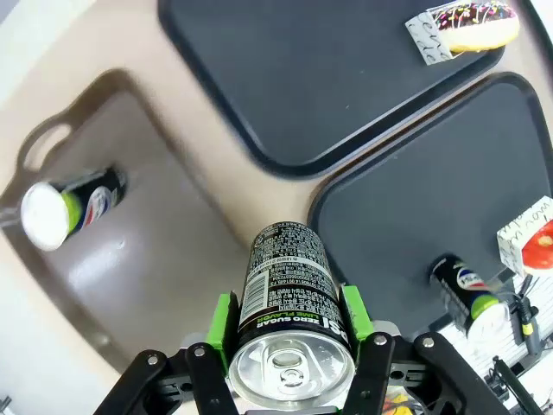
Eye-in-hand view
depth margin the point at column 113, row 268 over the can seen at column 287, row 280 (centimeters): 20.7
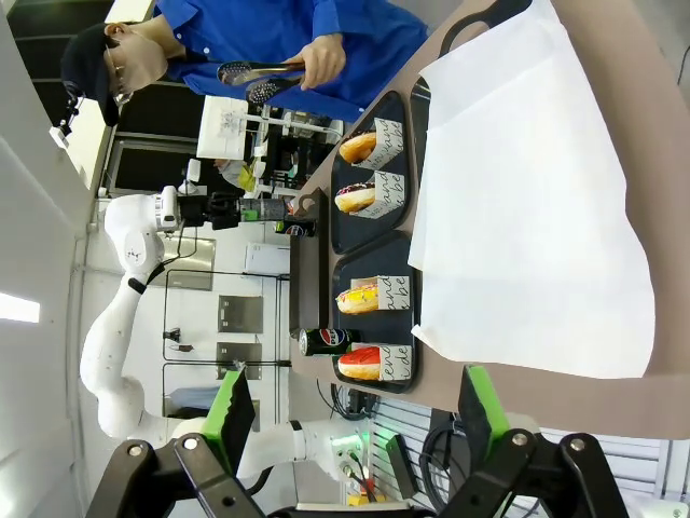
depth margin the point at column 273, row 304 over the point at column 468, row 216 (centimeters): 389.3
